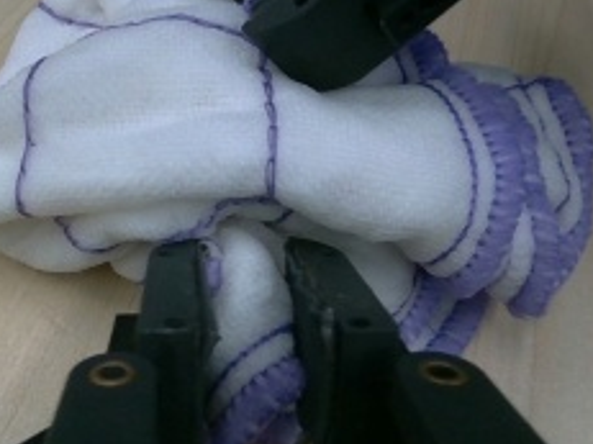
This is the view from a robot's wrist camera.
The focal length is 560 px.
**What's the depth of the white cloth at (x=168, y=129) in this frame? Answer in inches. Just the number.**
3.6

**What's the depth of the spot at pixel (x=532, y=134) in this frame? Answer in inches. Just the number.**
3.9

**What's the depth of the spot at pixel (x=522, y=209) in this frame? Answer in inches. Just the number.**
3.8

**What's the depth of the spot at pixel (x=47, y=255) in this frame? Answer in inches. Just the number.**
4.2

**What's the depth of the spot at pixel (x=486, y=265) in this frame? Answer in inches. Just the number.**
3.6

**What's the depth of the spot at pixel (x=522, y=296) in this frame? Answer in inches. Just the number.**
3.9

